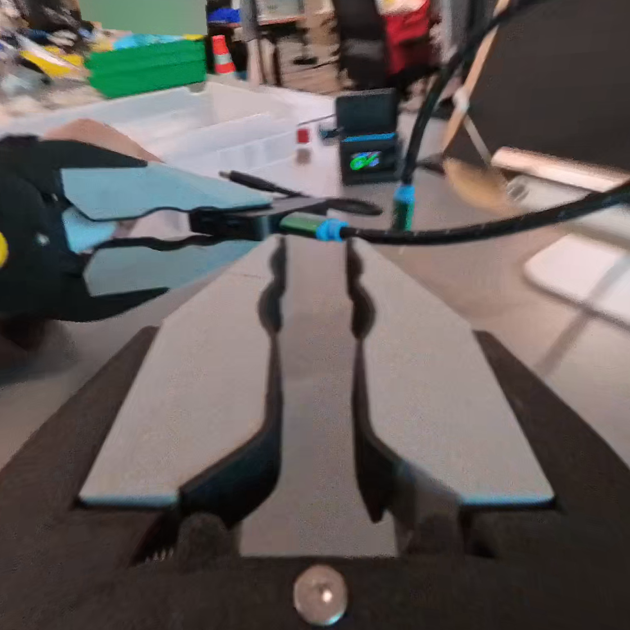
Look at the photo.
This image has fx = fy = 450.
Depth of pixel (510, 231) from the viewer?

16.2 cm.

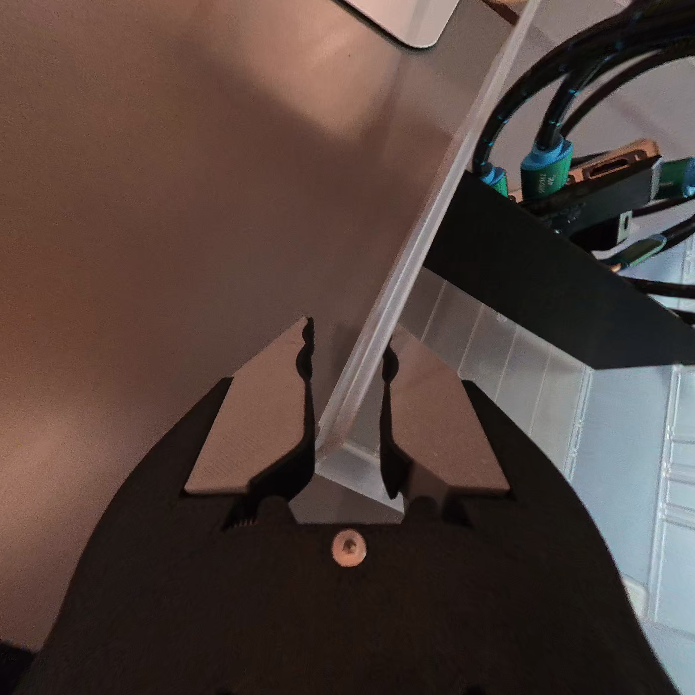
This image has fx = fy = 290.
Depth of pixel (484, 16) from the viewer?

29.2 cm.

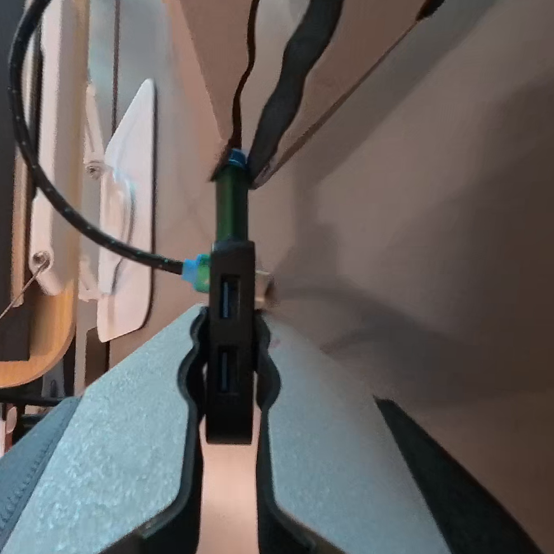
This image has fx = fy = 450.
Depth of pixel (499, 338) from the viewer?

13.2 cm.

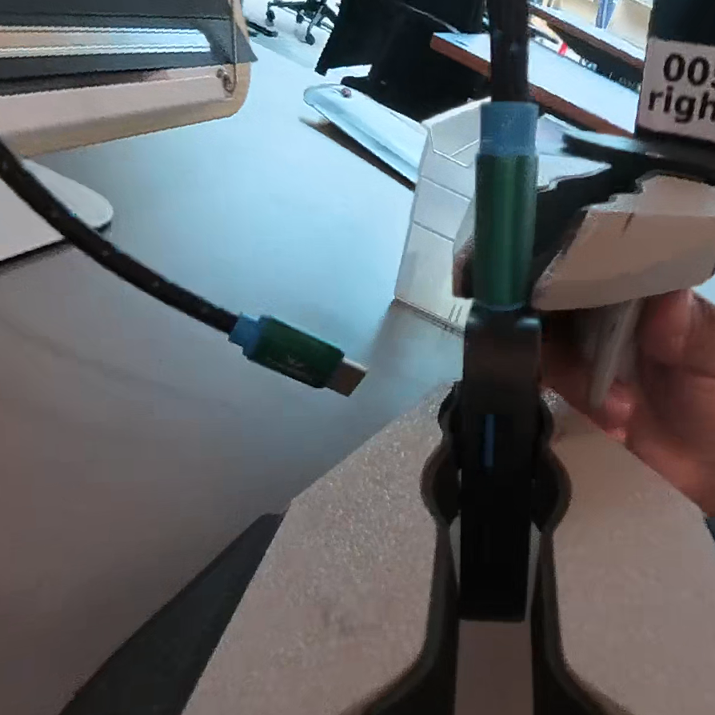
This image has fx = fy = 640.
Depth of pixel (565, 271) from the viewer?

12.0 cm.

